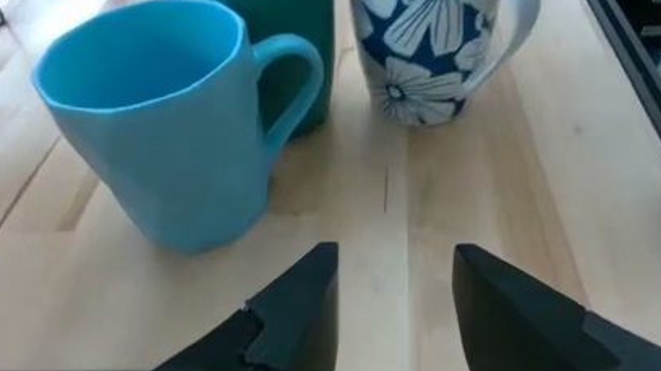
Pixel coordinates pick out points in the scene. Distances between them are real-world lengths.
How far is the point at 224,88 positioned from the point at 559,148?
0.629ft

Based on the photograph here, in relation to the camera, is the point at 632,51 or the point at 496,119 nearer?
the point at 496,119

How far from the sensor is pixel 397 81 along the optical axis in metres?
0.289

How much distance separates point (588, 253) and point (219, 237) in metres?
0.178

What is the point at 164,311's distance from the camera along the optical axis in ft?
0.806

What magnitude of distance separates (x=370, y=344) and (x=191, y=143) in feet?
0.367

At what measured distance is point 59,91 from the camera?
8.76 inches

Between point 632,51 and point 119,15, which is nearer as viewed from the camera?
point 119,15

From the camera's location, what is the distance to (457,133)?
1.008 ft

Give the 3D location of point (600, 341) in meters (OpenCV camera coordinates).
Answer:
(0.034, 0.019, 0.064)

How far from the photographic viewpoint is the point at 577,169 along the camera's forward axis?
0.917 ft

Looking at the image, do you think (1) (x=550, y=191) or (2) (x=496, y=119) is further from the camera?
(2) (x=496, y=119)

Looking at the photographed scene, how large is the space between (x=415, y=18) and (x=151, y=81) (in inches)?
5.36

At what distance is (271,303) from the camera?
77 mm

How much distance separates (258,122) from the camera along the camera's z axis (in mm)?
247

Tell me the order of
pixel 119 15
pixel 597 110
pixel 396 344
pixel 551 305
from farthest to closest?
pixel 597 110
pixel 119 15
pixel 396 344
pixel 551 305

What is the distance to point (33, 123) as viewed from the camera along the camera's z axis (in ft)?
1.164

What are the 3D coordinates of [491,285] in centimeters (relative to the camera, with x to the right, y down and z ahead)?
(2.6, 1.6, 8.3)

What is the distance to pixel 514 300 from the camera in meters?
0.077

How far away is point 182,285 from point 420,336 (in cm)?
11.4

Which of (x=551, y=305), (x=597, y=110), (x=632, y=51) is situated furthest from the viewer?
(x=632, y=51)

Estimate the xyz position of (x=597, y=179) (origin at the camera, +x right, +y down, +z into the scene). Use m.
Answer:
(0.142, -0.003, 0.273)
